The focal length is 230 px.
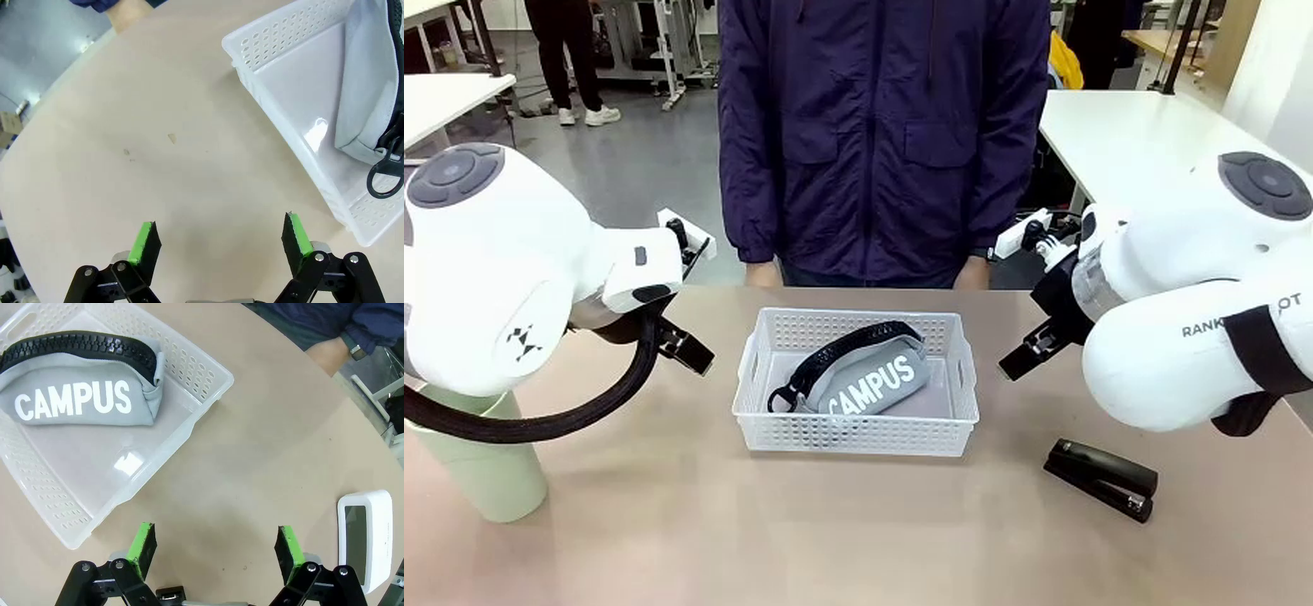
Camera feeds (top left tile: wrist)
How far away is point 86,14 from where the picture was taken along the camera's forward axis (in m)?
1.088

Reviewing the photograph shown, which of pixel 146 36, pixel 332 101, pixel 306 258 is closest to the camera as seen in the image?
pixel 306 258

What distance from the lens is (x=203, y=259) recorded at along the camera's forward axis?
9.54 inches

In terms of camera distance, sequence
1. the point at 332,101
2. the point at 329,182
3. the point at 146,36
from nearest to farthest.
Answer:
the point at 329,182 < the point at 332,101 < the point at 146,36

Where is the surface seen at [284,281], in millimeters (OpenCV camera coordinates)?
(89, 134, 224)

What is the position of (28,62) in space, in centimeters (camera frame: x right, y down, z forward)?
(-133.2, -75.6, 121.2)

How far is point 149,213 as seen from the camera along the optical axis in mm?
258

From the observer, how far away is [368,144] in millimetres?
185

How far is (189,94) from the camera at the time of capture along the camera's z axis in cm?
26.5

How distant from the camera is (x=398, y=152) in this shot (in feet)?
0.521

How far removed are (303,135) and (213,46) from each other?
15.8 centimetres

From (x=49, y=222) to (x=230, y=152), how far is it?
0.286 m

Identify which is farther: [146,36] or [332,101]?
[146,36]

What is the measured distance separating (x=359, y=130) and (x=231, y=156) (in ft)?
0.465

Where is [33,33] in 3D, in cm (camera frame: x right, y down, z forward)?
(-123.8, -92.3, 108.9)

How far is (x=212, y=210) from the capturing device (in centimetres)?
24.6

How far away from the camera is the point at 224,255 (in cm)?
23.9

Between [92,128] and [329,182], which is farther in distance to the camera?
[92,128]

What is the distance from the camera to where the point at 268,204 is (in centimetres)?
23.7

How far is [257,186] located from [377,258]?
7.13 inches

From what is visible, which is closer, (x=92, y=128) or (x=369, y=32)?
(x=369, y=32)

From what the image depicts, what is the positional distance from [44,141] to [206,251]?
295 millimetres

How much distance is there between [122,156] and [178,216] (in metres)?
0.102
